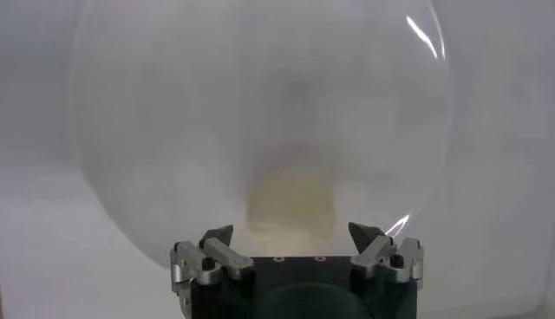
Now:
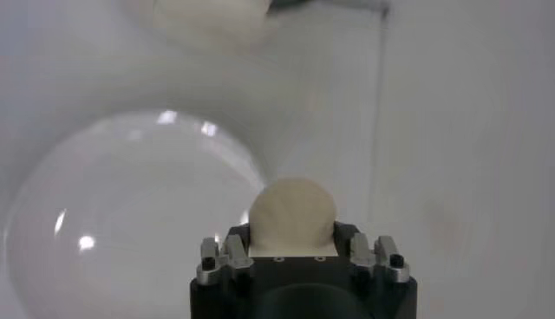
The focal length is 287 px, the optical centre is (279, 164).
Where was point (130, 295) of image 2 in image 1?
[239, 211]
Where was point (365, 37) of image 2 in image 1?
out of view
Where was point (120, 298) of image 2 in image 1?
[225, 215]
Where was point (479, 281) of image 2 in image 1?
out of view
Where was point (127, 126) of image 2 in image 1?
out of view
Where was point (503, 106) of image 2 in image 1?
out of view
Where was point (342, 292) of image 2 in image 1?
on the gripper
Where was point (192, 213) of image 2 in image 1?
[324, 93]
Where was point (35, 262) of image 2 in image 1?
[110, 150]
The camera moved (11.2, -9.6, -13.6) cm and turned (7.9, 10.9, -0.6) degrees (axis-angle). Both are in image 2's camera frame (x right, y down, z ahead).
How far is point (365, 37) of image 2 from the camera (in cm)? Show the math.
Same point in image 1: out of view, so can't triangulate
Depth: about 51.0 cm
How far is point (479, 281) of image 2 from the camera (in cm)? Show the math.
Same point in image 1: out of view, so can't triangulate
Depth: about 37.2 cm
